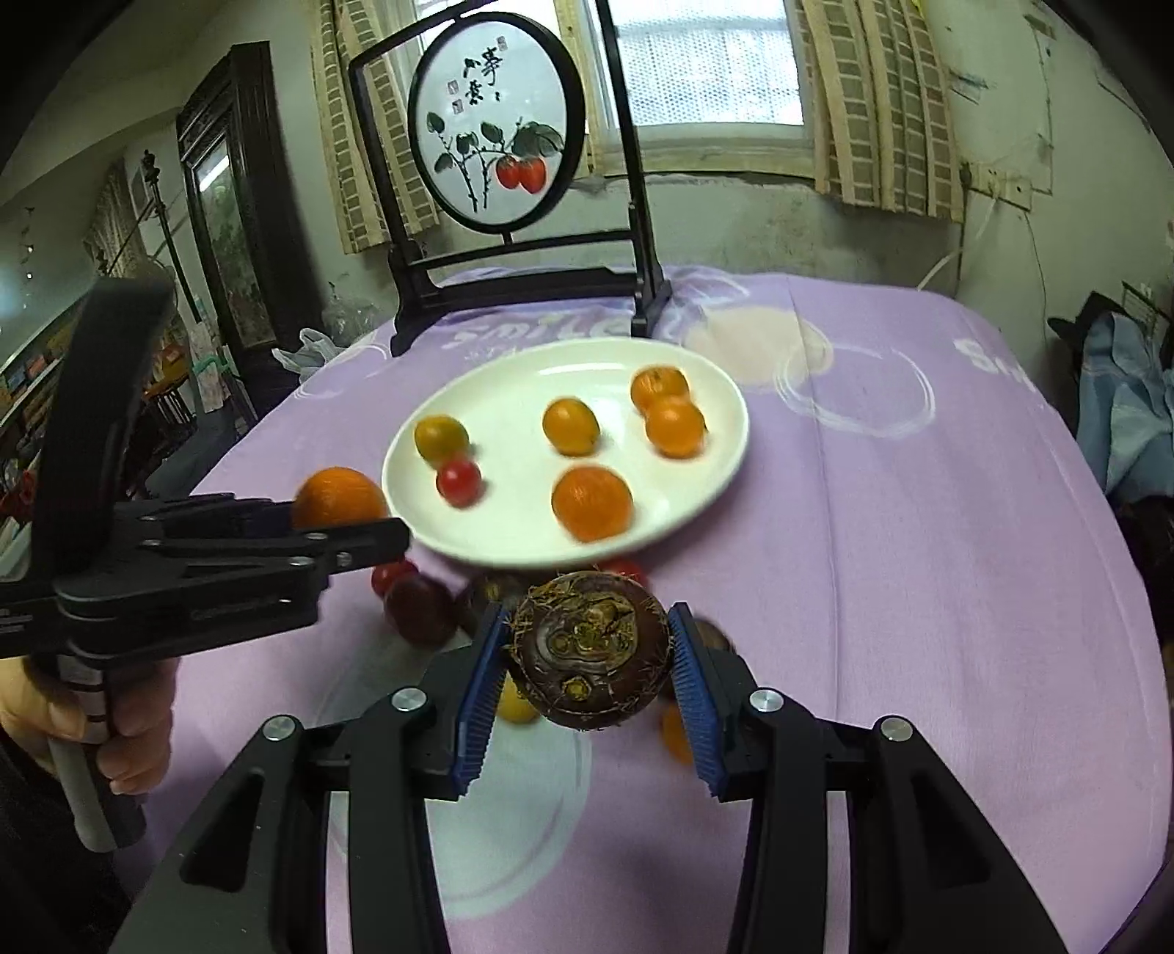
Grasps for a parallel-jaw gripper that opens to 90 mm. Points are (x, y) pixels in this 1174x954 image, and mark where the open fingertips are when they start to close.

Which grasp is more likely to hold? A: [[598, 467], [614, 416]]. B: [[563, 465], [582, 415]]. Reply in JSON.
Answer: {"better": "B", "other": "slips"}

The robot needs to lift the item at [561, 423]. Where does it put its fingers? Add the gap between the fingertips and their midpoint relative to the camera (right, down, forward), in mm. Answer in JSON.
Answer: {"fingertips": [[534, 437], [614, 442]], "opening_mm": 61, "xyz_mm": [-11, -43, 316]}

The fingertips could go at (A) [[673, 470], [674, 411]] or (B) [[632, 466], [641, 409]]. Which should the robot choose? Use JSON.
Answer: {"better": "A", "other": "slips"}

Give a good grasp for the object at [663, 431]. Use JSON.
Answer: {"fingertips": [[632, 452], [719, 425]]}

